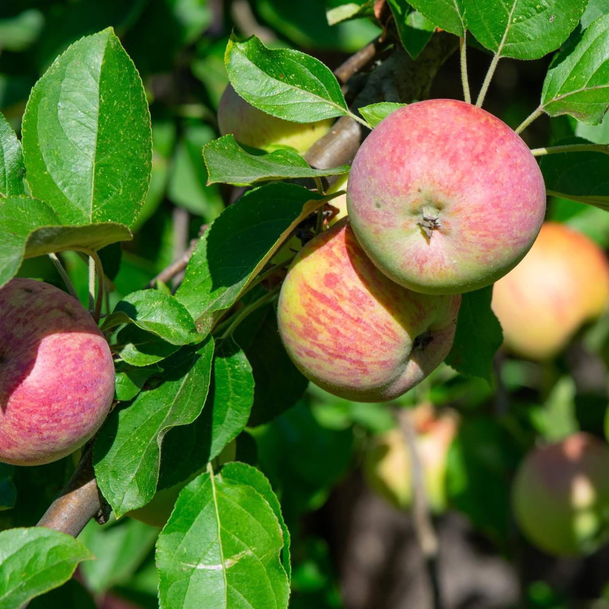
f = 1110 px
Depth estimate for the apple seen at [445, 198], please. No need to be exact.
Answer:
Approx. 39 centimeters
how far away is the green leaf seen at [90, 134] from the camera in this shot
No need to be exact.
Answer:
Approx. 45 centimeters
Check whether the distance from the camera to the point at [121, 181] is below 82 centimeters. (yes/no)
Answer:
Yes
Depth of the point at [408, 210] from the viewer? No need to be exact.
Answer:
Approx. 40 centimeters
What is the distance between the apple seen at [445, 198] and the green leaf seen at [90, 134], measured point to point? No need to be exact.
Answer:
Approx. 15 centimeters
